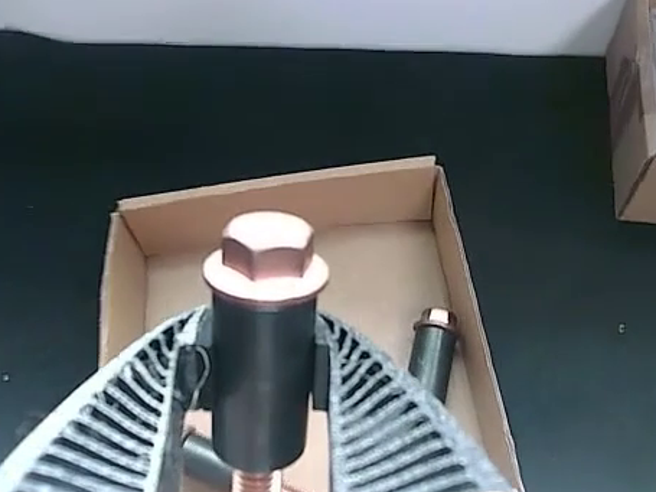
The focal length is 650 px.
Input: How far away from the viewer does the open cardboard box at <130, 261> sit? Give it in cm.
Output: 31.9 cm.
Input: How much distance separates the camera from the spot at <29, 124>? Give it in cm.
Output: 41.0 cm.
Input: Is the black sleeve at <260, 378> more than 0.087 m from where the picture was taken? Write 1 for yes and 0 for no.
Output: 1
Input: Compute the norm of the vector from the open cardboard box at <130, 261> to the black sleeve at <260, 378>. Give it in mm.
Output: 220 mm.
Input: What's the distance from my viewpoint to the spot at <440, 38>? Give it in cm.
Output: 38.9 cm.
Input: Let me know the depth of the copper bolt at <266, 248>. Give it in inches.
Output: 4.3 in.
